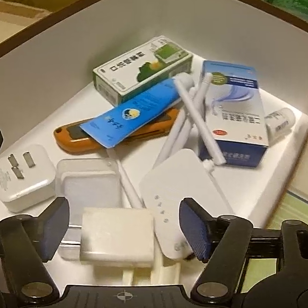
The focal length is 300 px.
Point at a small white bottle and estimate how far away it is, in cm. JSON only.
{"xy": [281, 118], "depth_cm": 29.8}
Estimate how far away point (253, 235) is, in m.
0.084
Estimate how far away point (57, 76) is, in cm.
31.6
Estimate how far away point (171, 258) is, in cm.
19.2
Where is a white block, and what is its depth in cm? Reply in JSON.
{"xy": [117, 240], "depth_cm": 19.2}
